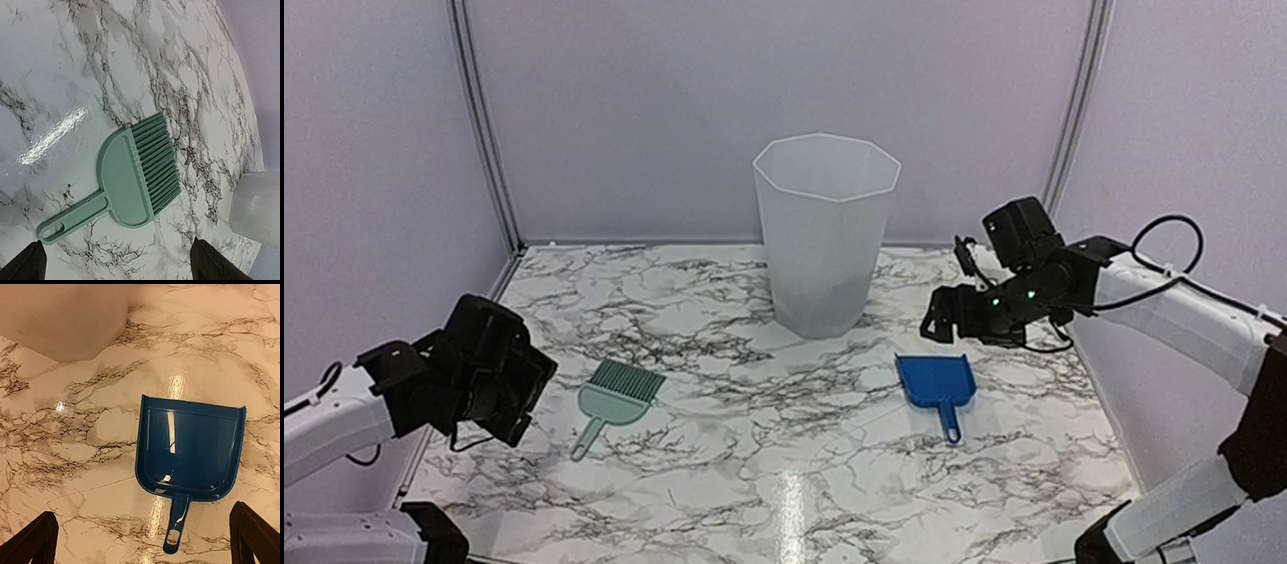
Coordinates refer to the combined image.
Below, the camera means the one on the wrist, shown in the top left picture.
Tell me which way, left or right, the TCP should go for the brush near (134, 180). From what I can see, right.
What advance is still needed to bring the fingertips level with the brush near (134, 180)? 5.6in or so.
